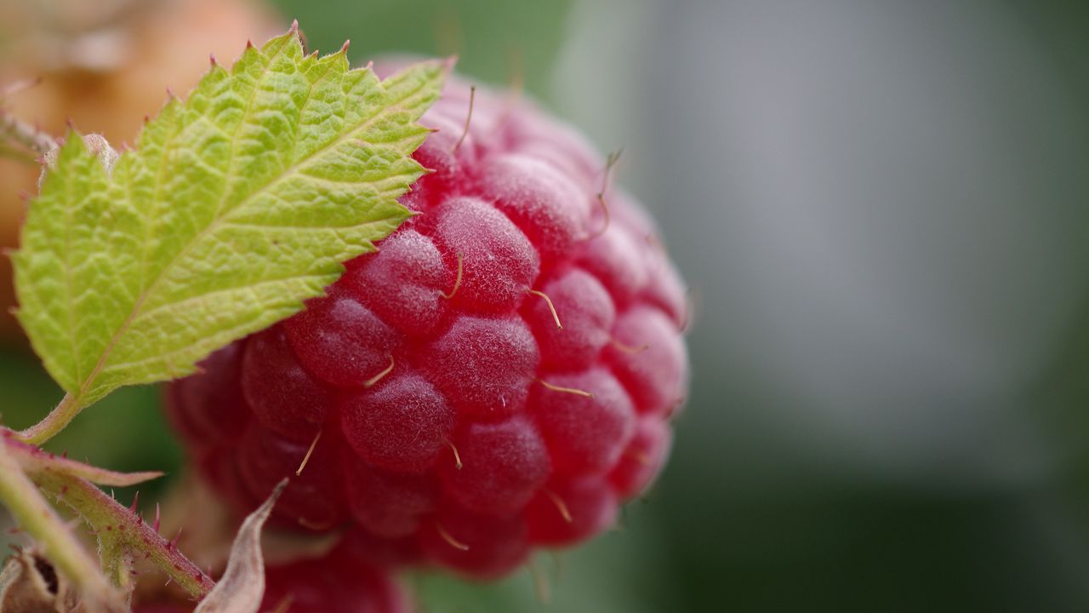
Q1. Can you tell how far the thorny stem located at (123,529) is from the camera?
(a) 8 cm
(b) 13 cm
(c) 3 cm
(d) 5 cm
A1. (d) 5 cm

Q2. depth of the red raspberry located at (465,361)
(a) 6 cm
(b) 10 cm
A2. (a) 6 cm

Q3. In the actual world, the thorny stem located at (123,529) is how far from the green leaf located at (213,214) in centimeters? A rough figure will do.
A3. 1 cm

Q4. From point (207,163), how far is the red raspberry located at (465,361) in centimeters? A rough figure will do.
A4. 1 cm

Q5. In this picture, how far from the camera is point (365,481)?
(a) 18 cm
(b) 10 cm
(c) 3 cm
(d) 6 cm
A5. (d) 6 cm

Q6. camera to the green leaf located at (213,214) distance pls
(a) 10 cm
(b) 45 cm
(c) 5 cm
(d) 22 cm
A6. (c) 5 cm

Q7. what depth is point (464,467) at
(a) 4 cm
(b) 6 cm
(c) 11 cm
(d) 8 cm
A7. (b) 6 cm

